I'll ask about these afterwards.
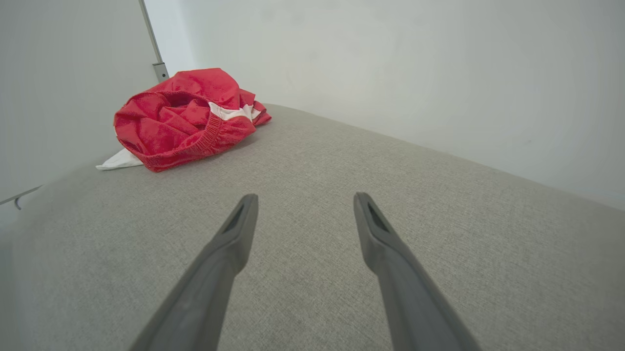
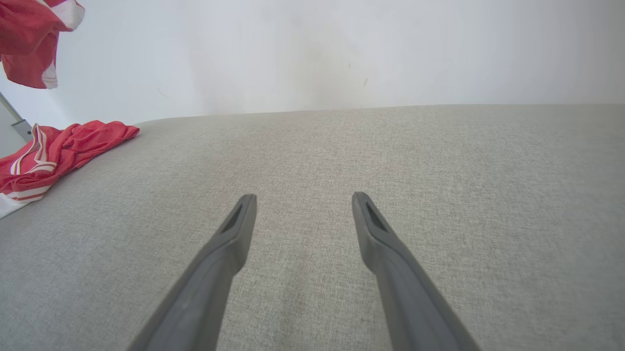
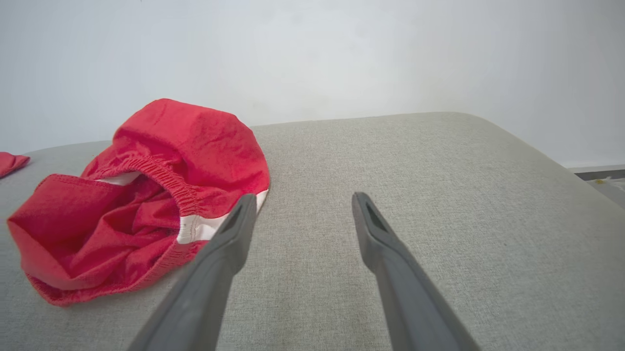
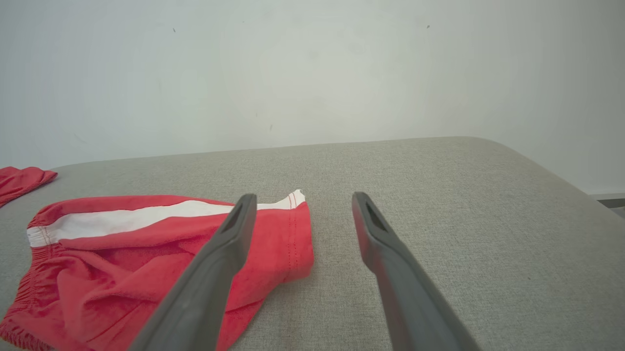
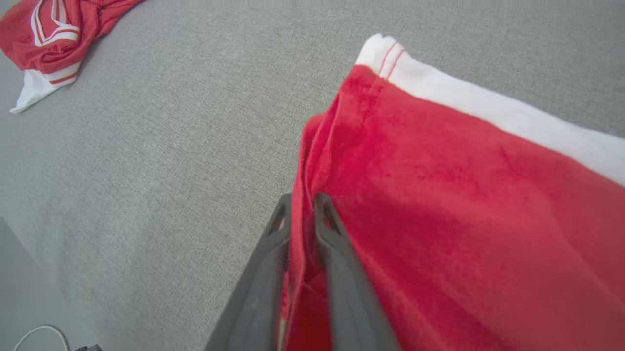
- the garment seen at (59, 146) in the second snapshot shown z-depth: 37.3cm
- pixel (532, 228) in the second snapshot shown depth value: 15.5cm
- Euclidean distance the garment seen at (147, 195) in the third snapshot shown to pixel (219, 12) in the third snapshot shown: 48.8cm
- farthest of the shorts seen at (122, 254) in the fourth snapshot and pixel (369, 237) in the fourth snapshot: the shorts seen at (122, 254) in the fourth snapshot
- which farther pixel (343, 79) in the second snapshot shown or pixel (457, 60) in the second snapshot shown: pixel (343, 79) in the second snapshot shown
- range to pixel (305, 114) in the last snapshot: 17.5cm
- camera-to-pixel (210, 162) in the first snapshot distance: 32.8cm
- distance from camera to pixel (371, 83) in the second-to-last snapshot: 57.4cm
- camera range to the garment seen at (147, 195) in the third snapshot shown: 22.3cm
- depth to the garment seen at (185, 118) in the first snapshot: 32.5cm
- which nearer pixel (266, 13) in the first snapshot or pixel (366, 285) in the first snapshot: pixel (366, 285) in the first snapshot
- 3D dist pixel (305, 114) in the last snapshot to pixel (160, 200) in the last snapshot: 13.2cm
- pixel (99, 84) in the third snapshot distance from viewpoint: 58.1cm
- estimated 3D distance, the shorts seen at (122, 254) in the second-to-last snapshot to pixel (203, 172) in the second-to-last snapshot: 20.8cm
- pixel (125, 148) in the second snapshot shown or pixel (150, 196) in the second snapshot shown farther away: pixel (125, 148) in the second snapshot shown
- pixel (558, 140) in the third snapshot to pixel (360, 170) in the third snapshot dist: 76.7cm
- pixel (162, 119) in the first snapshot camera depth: 32.1cm
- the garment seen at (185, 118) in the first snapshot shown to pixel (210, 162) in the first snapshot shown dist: 7.1cm
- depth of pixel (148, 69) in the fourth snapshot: 58.2cm
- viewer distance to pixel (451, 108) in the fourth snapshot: 59.2cm
